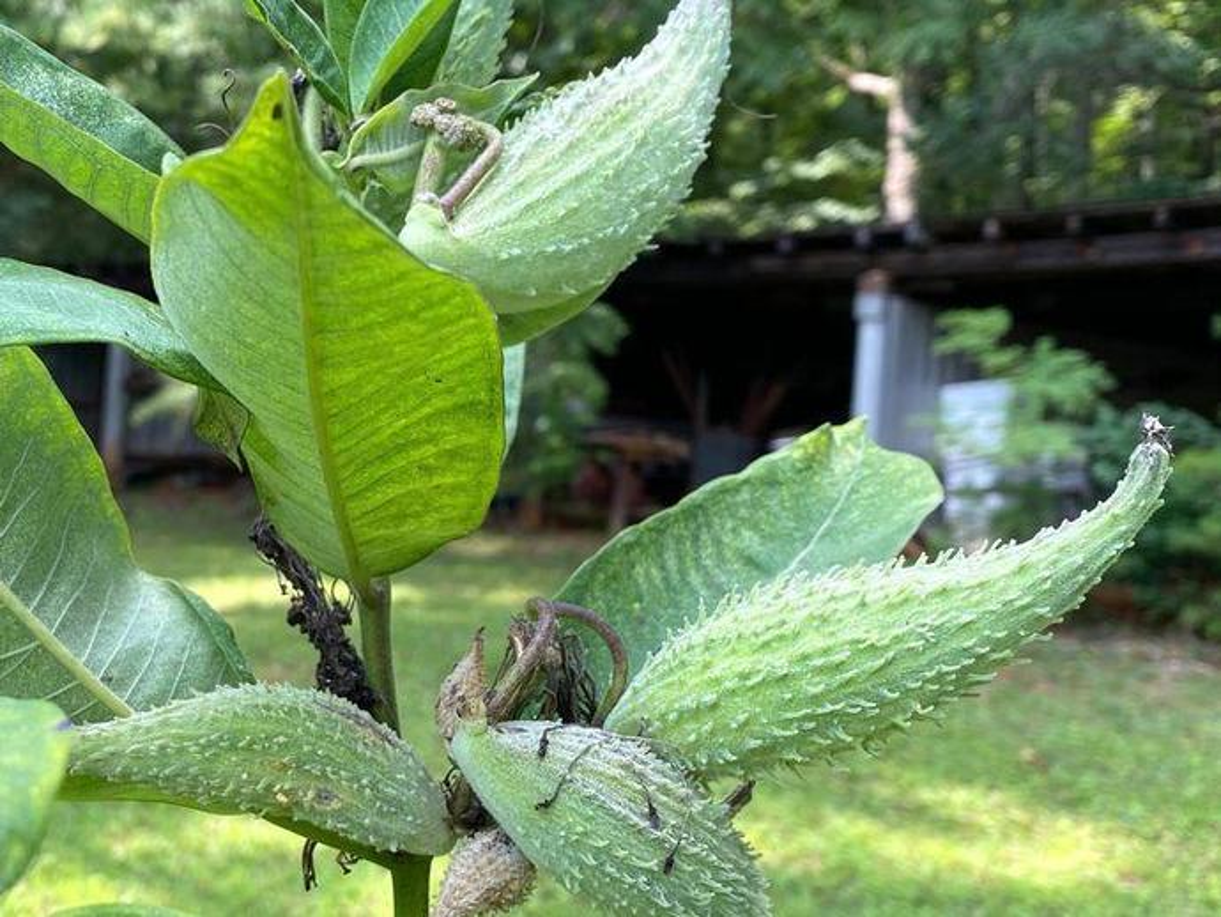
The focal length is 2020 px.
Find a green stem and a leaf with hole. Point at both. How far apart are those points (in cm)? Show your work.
Green stem: pixel (379, 648), depth: about 37.1 cm
Leaf with hole: pixel (330, 349), depth: about 31.1 cm
Difference in the image plane: about 5.2 cm
Depth difference = 37.1 - 31.1 = 6.0 cm
Straight-line distance = sqrt(difference in the image plane^2 + depth difference^2) = sqrt(5.2^2 + 6.0^2) = 7.9 cm
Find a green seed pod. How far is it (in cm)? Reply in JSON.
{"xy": [873, 639], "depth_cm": 32.9}
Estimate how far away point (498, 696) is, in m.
0.344
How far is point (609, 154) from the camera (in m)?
0.336
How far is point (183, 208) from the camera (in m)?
0.297
